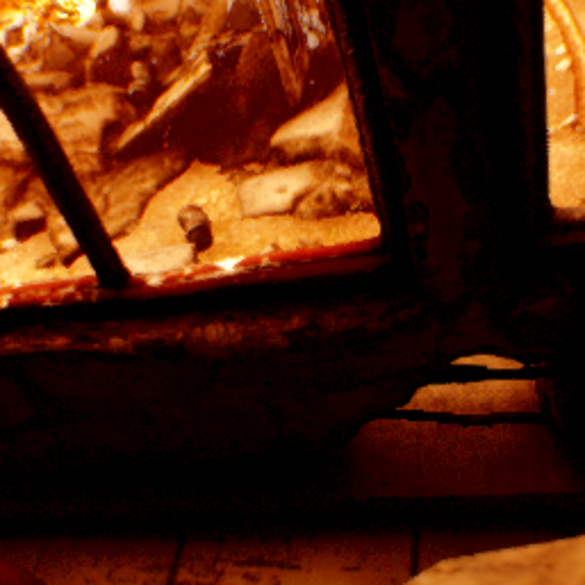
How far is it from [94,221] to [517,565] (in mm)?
954

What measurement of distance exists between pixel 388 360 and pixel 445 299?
0.62 ft

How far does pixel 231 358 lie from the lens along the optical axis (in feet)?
4.71

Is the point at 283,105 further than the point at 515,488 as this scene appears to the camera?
Yes

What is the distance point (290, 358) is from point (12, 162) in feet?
54.8

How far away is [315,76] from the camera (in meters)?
16.6

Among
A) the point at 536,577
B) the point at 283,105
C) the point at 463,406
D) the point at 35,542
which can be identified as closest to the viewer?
the point at 536,577

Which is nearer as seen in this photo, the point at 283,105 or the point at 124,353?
the point at 124,353

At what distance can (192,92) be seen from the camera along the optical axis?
611 inches

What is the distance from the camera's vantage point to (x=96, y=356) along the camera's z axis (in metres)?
1.50

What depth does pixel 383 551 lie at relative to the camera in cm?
151

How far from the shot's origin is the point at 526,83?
1054mm

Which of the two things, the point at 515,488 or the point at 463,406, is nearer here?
the point at 515,488

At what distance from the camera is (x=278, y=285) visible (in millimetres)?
1392

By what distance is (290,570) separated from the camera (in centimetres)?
154

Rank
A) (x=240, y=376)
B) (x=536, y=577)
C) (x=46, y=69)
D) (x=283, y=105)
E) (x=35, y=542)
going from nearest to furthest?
(x=536, y=577) < (x=240, y=376) < (x=35, y=542) < (x=283, y=105) < (x=46, y=69)

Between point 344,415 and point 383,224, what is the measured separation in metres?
0.44

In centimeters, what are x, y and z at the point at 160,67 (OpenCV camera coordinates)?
(-315, -538, 1905)

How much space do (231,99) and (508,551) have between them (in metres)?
16.1

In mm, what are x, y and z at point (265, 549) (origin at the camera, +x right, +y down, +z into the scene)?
(-60, 589, 1601)

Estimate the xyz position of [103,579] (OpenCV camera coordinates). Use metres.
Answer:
(-0.44, 0.68, 1.67)

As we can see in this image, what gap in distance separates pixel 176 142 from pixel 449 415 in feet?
53.0

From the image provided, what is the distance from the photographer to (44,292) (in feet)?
5.06
